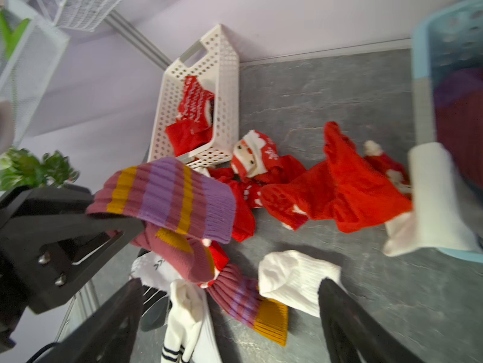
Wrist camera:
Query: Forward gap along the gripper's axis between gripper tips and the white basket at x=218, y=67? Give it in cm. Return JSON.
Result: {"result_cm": 38.3}
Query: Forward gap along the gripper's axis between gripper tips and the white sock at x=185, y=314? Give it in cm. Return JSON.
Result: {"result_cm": 12.8}
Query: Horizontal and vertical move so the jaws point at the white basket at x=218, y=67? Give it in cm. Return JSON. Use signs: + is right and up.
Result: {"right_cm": -2.4, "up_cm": 8.9}
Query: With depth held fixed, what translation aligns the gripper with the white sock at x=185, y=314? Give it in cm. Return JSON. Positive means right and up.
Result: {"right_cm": -6.7, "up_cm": -22.8}
